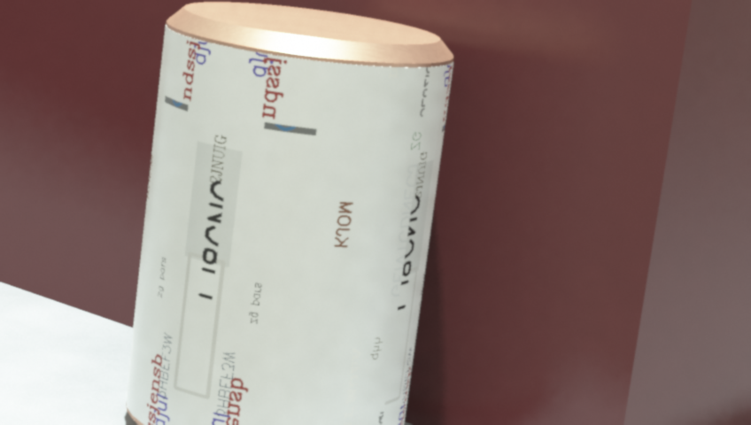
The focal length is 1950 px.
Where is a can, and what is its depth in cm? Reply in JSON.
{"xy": [286, 218], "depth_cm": 47.0}
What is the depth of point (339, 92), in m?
0.465
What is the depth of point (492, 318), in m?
0.523
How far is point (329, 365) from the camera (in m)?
0.481
